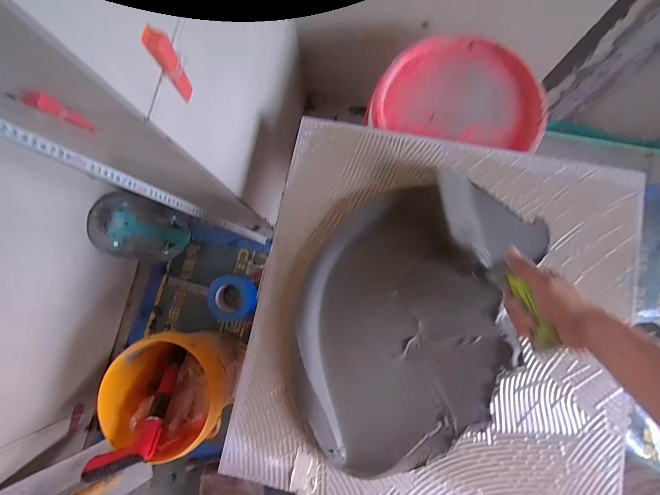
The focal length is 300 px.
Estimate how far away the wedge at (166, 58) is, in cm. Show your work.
Opposite edges: (145, 26), (192, 92)
True size ~ 9.1 cm
Apparent size = sqrt((192 - 145)**2 + (92 - 26)**2) = 81 px
Depth = focal length * true size / apparent size = 300 * 9.1 / 81 = 33.7 cm
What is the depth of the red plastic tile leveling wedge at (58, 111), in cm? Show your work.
Opposite edges: (20, 96), (96, 128)
True size ~ 9.6 cm
Apparent size = sqrt((96 - 20)**2 + (128 - 96)**2) = 82 px
Depth = focal length * true size / apparent size = 300 * 9.6 / 82 = 35.1 cm
